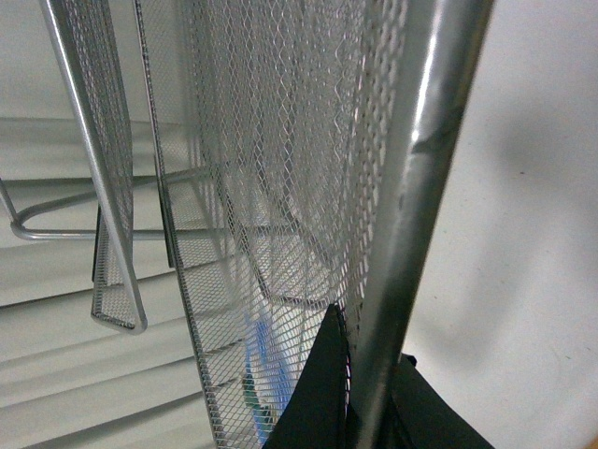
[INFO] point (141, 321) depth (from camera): 20.5 centimetres
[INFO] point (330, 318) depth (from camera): 8.9 centimetres
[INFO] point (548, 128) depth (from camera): 13.4 centimetres
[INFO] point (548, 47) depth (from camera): 12.9 centimetres
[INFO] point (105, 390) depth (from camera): 65.5 centimetres
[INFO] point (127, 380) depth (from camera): 66.5 centimetres
